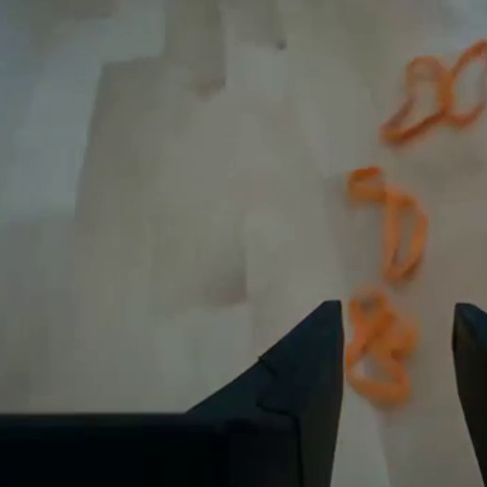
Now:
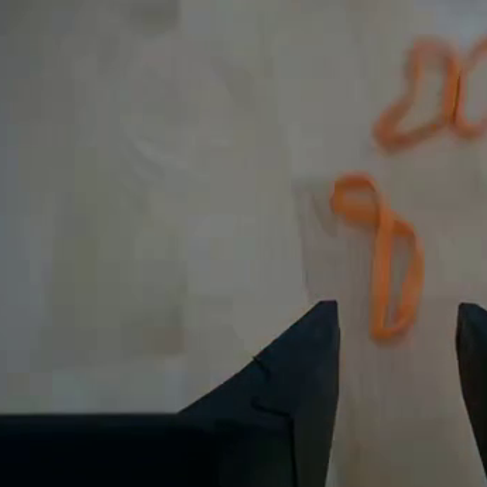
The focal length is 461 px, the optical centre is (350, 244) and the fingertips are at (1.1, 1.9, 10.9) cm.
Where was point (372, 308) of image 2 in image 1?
[385, 260]
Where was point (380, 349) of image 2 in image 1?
[395, 288]
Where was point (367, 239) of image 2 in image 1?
[378, 212]
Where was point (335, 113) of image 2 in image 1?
[348, 125]
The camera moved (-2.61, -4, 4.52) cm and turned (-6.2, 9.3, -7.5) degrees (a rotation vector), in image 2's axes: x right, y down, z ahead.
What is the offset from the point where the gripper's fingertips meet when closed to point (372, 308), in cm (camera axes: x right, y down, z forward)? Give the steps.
In image 1: (385, 260)
Lens distortion: small
With the camera's turn undone = (385, 260) rotated by (6.2, -9.3, 7.5) degrees = (311, 210)
Shift in y = 210 - 308 = -98 px
Pixels from centre = 210 - 244 = -34 px
Depth = (focal length * move down - pixels from centre * move ahead) / shift = (461 * (-4) - (-34) * 4.52) / (-98) = (-1844 - (-153.68)) / (-98) = -1690.32 / (-98) = 17.2 cm
Right of the camera = (x - centre x) * depth / focal length = (372 - 350) * 17.2 / 461 = 0.8 cm
Down from the camera = (y - centre y) * depth / focal length = (308 - 244) * 17.2 / 461 = 2.4 cm
From the fingertips = (right, down, depth) - fingertips = (0.8, 2.4, 17.2) - (1.1, 1.9, 10.9) = (-0.3, 0.5, 6.3) cm
Would the fingertips close on that exact spot? no
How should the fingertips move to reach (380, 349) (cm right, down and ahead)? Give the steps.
In image 1: (395, 288)
Lens distortion: small
With the camera's turn undone = (395, 288) rotated by (6.2, -9.3, 7.5) degrees = (317, 239)
Shift in y = 239 - 349 = -110 px
Pixels from centre = 239 - 244 = -5 px
Depth = (focal length * move down - pixels from centre * move ahead) / shift = (461 * (-4) - (-5) * 4.52) / (-110) = (-1844 - (-22.6)) / (-110) = -1821.4 / (-110) = 16.6 cm
Right of the camera = (x - centre x) * depth / focal length = (380 - 350) * 16.6 / 461 = 1.1 cm
Down from the camera = (y - centre y) * depth / focal length = (349 - 244) * 16.6 / 461 = 3.8 cm
From the fingertips = (right, down, depth) - fingertips = (1.1, 3.8, 16.6) - (1.1, 1.9, 10.9) = (0.0, 1.9, 5.7) cm
Would the fingertips close on that exact spot? no
